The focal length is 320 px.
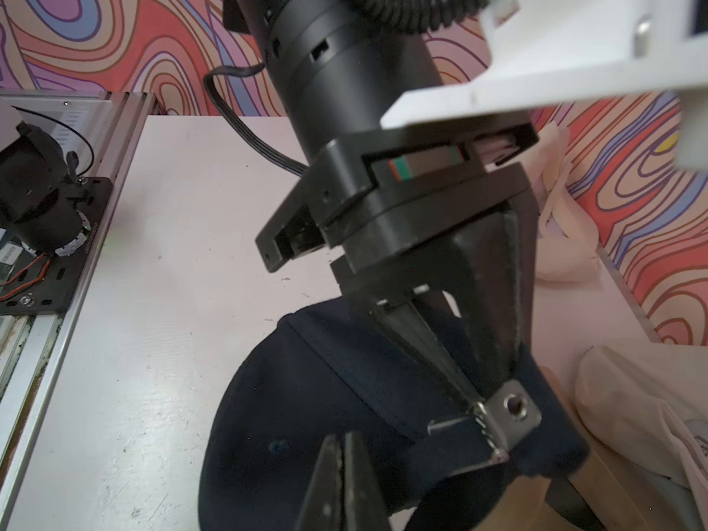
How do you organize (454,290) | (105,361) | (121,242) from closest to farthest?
(454,290)
(105,361)
(121,242)

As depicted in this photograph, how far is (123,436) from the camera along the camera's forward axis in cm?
30.7

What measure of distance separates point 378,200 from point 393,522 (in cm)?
24.7

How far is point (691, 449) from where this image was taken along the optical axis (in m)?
0.298

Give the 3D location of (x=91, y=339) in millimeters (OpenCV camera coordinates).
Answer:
(-291, 77, 349)

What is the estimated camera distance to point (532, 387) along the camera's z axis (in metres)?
0.100

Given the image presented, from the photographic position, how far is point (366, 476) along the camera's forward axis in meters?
0.075

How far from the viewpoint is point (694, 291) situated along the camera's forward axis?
16.38 inches

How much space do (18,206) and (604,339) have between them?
67.5cm

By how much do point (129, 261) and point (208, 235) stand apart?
9.8cm

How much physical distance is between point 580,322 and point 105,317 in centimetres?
58.4

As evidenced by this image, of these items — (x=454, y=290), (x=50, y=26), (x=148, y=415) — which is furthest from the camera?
(x=50, y=26)

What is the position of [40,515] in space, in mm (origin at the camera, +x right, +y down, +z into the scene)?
(-271, 202, 270)

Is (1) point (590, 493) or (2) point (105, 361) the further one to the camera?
(2) point (105, 361)

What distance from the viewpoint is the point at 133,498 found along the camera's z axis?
0.283 metres

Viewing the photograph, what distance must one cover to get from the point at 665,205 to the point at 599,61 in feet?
1.766

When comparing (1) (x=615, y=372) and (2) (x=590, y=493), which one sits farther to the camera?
(1) (x=615, y=372)

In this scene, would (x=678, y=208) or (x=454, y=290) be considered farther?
(x=678, y=208)

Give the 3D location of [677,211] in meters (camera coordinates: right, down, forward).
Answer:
(0.424, -0.066, 0.433)

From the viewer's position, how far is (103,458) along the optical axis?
11.67 inches

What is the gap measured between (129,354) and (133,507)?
5.44 inches

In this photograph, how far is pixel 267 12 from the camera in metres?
0.111

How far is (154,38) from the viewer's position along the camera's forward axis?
0.516m
